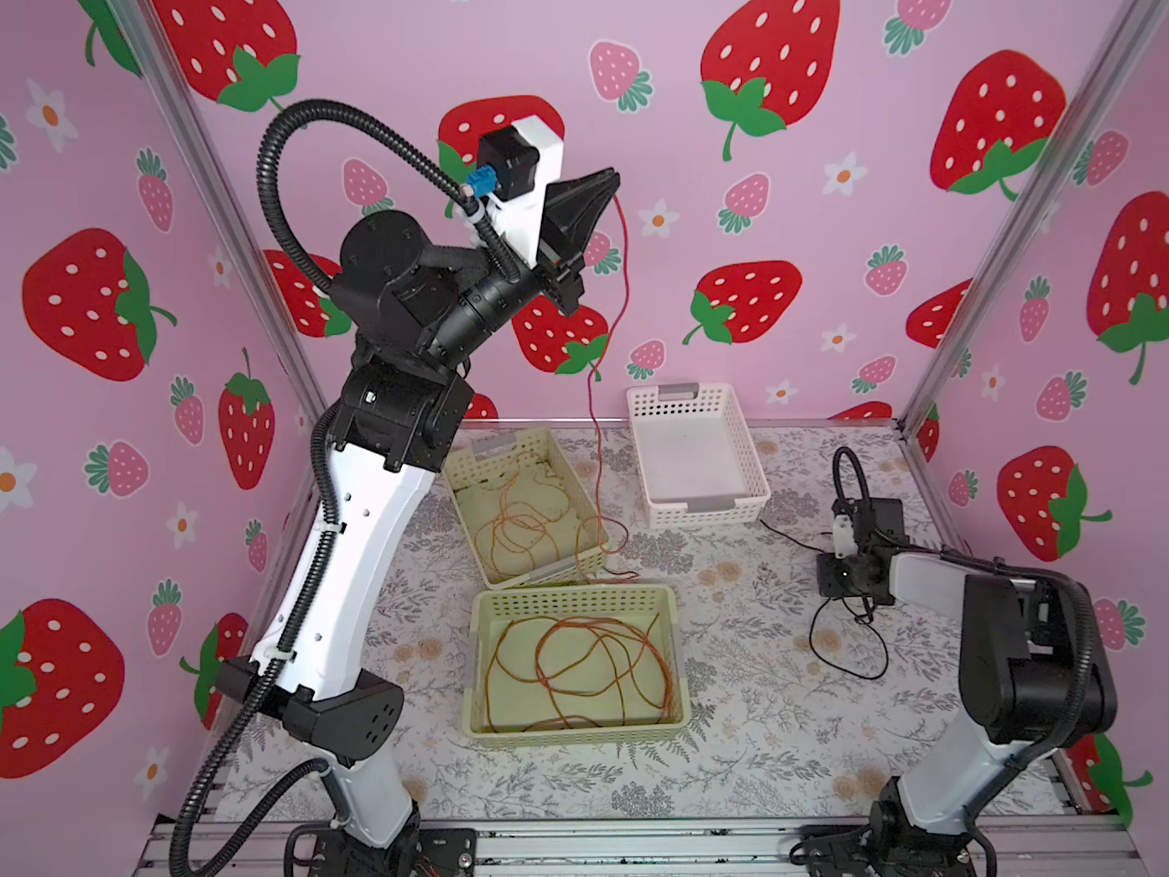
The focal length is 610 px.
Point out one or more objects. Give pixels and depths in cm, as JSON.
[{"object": "small green basket", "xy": [526, 514], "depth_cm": 109.4}]
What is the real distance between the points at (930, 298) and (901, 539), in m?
0.51
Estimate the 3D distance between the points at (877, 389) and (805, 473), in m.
0.24
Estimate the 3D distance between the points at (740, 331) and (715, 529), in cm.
36.4
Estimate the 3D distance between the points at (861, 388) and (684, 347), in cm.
37.7
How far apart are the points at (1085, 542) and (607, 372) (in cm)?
78.8
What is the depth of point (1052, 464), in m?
0.89
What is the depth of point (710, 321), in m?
1.09
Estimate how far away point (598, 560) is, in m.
0.99
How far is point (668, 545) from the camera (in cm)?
105.3
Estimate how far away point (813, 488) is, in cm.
114.3
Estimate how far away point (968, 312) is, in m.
1.05
